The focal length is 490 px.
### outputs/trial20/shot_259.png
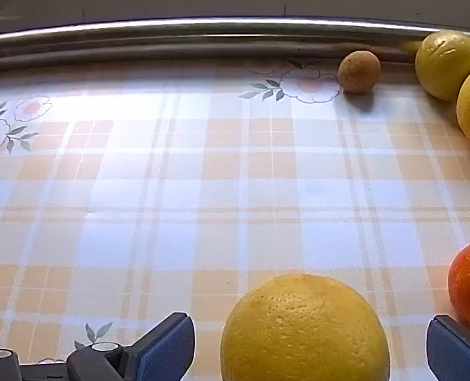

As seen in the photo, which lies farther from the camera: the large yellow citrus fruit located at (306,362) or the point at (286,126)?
the point at (286,126)

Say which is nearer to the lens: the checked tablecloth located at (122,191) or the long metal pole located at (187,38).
the checked tablecloth

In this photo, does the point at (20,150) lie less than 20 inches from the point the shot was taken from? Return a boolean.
true

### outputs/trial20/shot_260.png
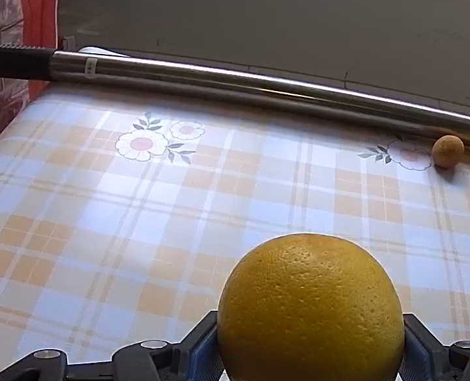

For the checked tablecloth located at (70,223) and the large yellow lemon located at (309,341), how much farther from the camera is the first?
7.7 inches

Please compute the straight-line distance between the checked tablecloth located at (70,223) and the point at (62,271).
1.5 inches

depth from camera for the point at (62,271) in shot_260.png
10.8 inches

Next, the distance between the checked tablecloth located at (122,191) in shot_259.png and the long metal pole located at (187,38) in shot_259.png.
5.0 inches

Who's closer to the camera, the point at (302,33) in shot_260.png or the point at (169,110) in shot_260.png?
the point at (169,110) in shot_260.png

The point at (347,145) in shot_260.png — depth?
15.2 inches

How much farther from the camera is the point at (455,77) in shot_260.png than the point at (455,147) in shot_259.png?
43.3 inches

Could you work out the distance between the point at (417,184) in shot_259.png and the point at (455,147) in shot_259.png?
1.7 inches

